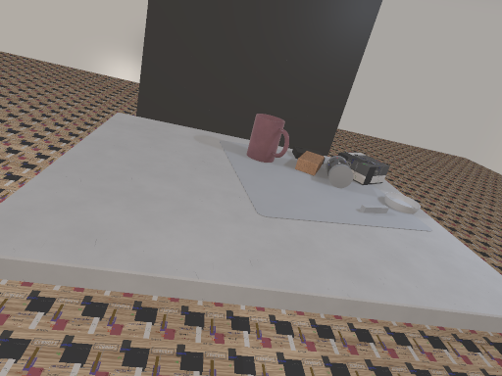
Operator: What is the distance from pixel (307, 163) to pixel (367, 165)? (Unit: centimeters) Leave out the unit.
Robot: 14.2
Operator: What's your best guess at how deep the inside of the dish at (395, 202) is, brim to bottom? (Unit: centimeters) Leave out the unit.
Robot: 1.2
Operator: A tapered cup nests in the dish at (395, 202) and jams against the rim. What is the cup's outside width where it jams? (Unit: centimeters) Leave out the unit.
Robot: 7.1
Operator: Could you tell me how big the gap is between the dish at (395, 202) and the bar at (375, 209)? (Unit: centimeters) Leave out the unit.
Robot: 3.8
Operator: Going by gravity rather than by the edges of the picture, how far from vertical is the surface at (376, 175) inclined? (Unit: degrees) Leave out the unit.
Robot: 0
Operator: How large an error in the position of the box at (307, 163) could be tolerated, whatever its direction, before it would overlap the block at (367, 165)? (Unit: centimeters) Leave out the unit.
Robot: 3.1
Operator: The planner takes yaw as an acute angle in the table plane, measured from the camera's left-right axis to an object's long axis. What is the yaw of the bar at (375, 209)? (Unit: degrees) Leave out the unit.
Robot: 23
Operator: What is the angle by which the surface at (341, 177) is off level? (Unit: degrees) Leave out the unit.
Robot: 90
